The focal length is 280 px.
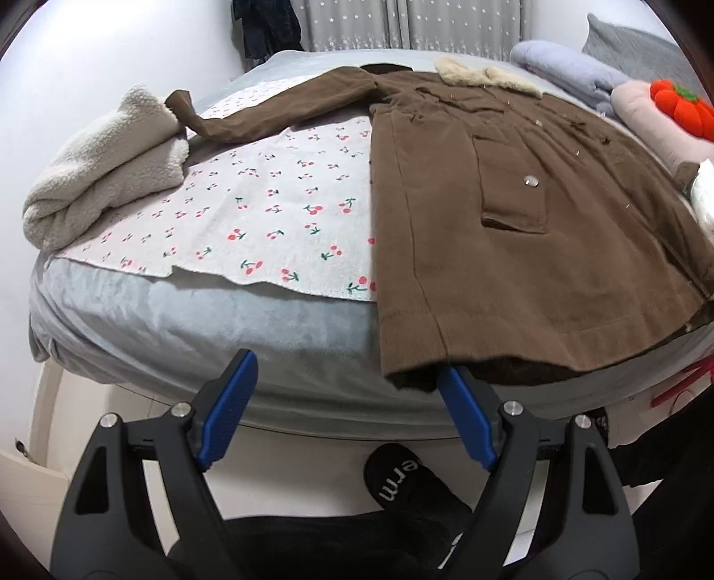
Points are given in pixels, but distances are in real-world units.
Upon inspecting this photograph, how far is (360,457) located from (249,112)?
69.7cm

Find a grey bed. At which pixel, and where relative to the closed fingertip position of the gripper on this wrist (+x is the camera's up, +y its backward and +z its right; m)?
[178,321], offset (0.005, -0.048, -0.127)

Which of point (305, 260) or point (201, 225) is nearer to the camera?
point (305, 260)

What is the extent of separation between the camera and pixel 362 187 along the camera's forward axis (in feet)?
0.763

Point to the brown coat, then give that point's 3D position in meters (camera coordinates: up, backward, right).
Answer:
[513, 250], at (0.020, -0.149, 0.104)

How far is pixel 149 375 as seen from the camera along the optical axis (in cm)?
23.0

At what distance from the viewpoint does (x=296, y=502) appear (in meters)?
0.452

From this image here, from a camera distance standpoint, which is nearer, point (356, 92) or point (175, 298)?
point (175, 298)

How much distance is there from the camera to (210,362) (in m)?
0.184

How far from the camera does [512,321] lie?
0.112 metres

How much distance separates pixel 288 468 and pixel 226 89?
109.7 centimetres

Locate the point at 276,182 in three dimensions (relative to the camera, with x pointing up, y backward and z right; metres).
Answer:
(0.098, -0.251, -0.069)

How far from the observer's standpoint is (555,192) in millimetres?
179

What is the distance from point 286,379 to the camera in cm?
18.8

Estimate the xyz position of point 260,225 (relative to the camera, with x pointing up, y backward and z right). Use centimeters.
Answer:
(4.7, -21.3, -7.0)

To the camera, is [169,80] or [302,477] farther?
[169,80]

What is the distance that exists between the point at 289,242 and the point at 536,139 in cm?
31.3

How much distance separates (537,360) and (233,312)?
18.0 centimetres

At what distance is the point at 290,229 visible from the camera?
0.206 metres

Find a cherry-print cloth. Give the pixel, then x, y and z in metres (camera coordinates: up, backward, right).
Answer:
(276, 210), at (0.061, -0.222, -0.059)
